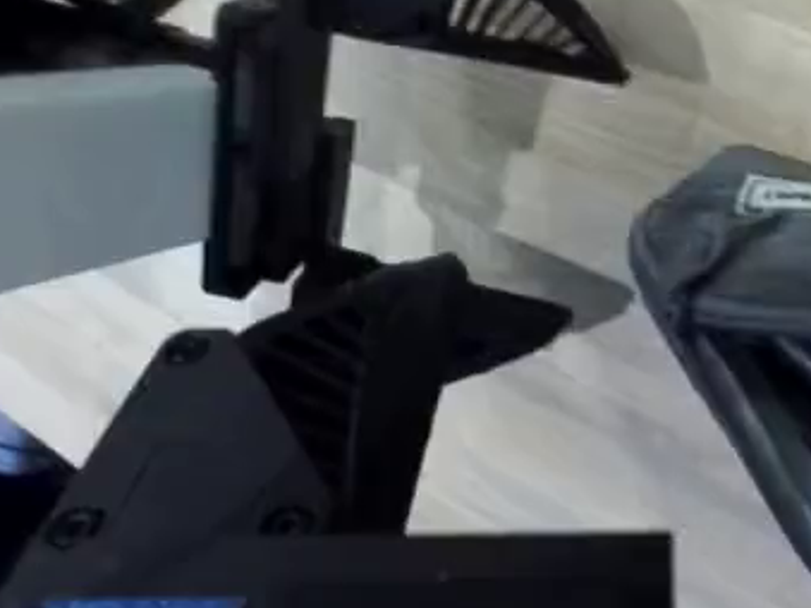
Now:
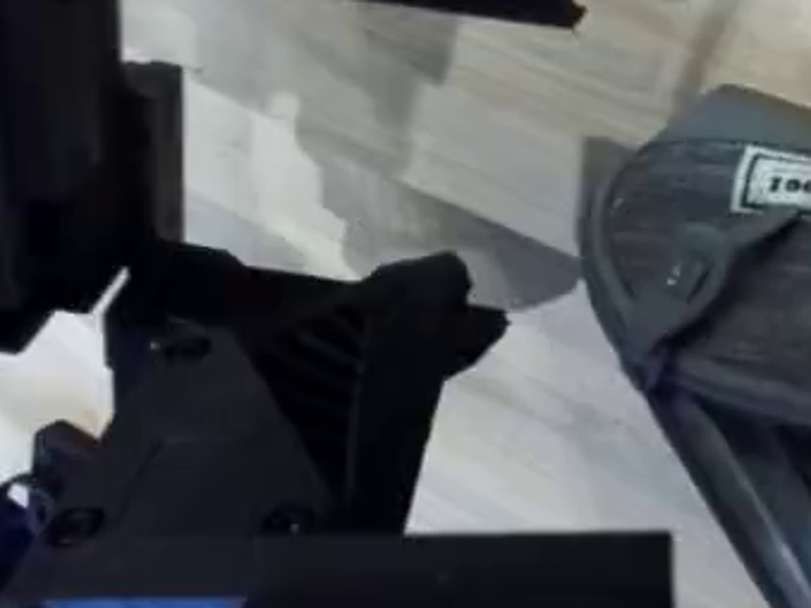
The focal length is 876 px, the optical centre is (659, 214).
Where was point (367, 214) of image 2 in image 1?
[467, 256]
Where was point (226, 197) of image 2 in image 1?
[360, 243]
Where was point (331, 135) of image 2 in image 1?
[443, 192]
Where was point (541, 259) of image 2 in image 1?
[601, 287]
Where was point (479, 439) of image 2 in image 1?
[544, 443]
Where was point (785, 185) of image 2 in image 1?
[775, 195]
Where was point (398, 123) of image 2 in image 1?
[495, 181]
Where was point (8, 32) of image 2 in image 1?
[274, 73]
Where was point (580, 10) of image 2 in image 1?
[628, 73]
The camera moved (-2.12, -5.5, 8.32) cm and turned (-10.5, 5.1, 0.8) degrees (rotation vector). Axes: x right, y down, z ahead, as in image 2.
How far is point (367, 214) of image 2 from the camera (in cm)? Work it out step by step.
Match in image 1: (467, 256)
Lens distortion: small
Corrected for the turn = (467, 256) rotated by (10.5, -5.1, -0.8) degrees = (381, 97)
Parallax in y = 97 - 214 = -117 px
Pixels from centre = 97 - 214 = -117 px
Depth = (focal length · move down - pixels from centre · move ahead) / parallax = (876 · (-5.5) - (-117) · 8.32) / (-117) = (-4818 - (-973.44)) / (-117) = -3844.56 / (-117) = 32.9 cm
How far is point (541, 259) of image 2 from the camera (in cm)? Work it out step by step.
Match in image 1: (601, 287)
Lens distortion: small
Corrected for the turn = (601, 287) rotated by (10.5, -5.1, -0.8) degrees = (522, 127)
Parallax in y = 127 - 259 = -132 px
Pixels from centre = 127 - 214 = -87 px
Depth = (focal length · move down - pixels from centre · move ahead) / parallax = (876 · (-5.5) - (-87) · 8.32) / (-132) = (-4818 - (-723.84)) / (-132) = -4094.16 / (-132) = 31.0 cm
